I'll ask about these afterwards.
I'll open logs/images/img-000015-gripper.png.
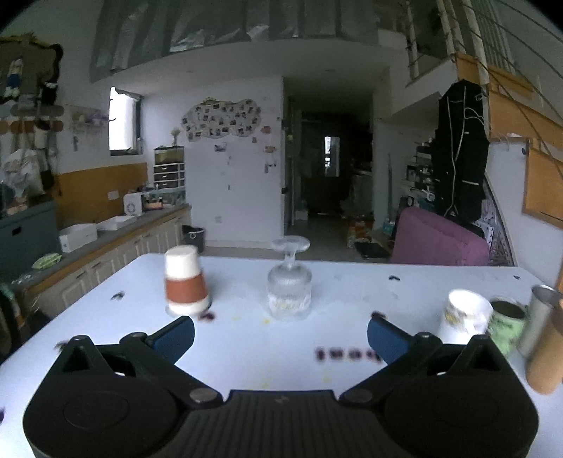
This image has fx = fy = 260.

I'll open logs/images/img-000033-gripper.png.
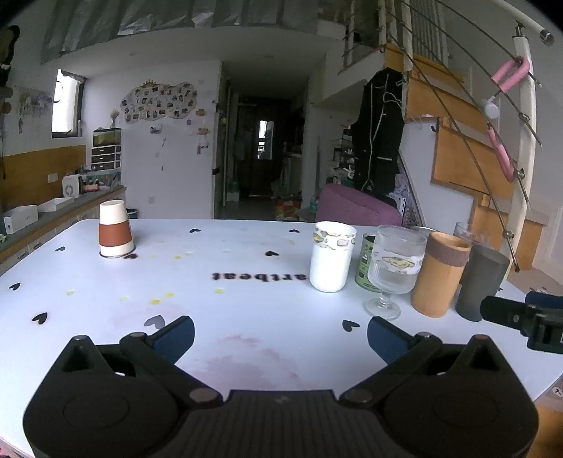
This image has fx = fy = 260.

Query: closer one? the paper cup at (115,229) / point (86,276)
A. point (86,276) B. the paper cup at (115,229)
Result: A
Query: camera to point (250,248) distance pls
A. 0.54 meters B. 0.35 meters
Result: A
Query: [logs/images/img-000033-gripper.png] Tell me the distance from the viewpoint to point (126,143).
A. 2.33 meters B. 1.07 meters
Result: A
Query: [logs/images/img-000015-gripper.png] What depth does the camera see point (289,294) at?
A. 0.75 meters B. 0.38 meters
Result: B
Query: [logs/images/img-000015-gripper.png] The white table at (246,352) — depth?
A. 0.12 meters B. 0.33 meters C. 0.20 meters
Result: B
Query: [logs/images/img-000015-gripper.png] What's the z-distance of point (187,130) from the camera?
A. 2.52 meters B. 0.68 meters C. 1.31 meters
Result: A
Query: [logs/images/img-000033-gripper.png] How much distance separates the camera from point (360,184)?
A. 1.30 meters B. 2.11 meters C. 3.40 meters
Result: A
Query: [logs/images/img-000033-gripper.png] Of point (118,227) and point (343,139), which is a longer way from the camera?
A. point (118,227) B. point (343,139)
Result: B
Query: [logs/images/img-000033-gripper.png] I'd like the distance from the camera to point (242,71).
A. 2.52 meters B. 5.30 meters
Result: A
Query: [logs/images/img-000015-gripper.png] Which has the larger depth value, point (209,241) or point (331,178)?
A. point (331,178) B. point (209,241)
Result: A
